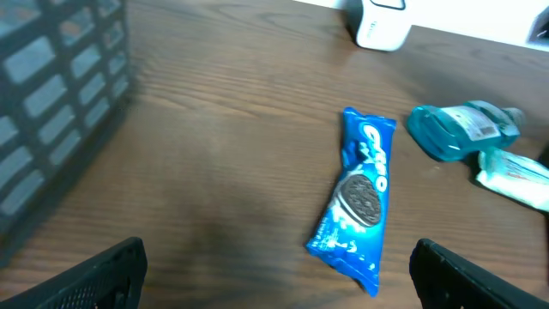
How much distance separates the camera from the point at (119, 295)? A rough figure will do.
8 cm.

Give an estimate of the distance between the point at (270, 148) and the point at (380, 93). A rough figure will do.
21 cm.

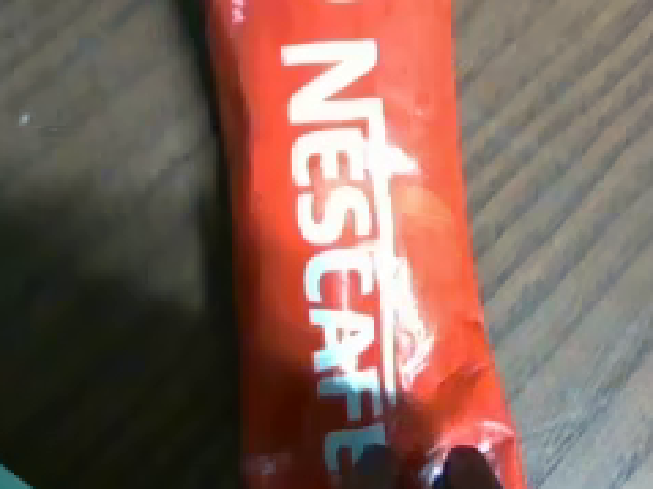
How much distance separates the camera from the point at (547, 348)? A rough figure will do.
11 cm.

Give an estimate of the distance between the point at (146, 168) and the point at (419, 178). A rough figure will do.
3 cm.

